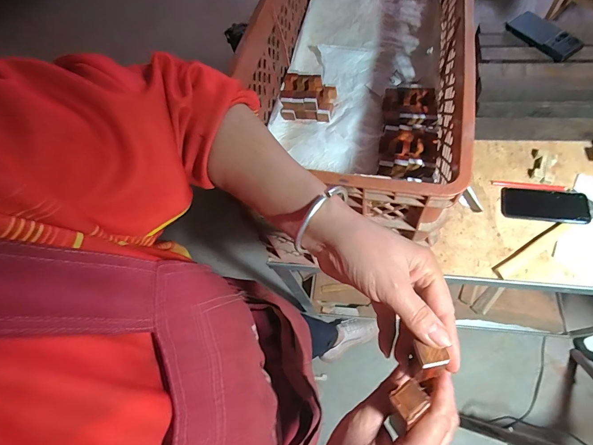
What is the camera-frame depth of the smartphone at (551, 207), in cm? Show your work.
Edges: (500, 203), (590, 210)
Physical span across the view ≈ 19.7 cm
Apparent span = √((590 - 500)² + (210 - 203)²) = 90 px
Focal length ≈ 330 px
Depth = focal length × physical span / apparent span = 330 × 19.7 / 90 = 72.2 cm
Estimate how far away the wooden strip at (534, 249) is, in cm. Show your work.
Edges: (496, 278), (566, 228)
Physical span across the view ≈ 17.5 cm
Apparent span = √((566 - 496)² + (278 - 228)²) = 86 px
Depth = focal length × physical span / apparent span = 330 × 17.5 / 86 = 67.2 cm
